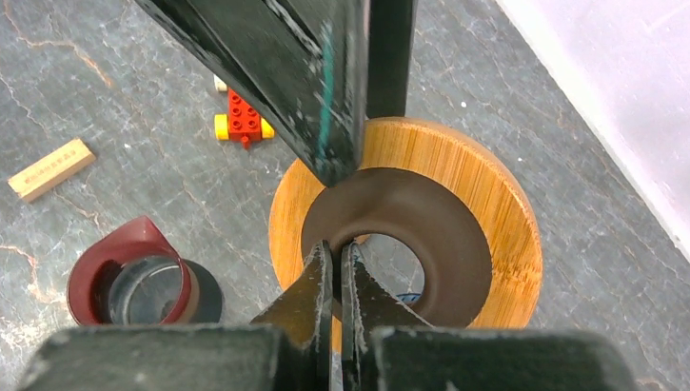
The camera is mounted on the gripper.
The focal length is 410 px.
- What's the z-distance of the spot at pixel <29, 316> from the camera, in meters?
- 0.362m.
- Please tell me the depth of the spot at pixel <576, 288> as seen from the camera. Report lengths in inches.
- 17.9in.
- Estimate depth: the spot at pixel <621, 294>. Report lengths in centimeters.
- 46.0cm.
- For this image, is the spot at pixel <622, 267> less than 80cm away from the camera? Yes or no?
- Yes.
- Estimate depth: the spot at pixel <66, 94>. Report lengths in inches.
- 17.7in.
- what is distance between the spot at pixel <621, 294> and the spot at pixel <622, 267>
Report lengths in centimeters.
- 3.2cm.
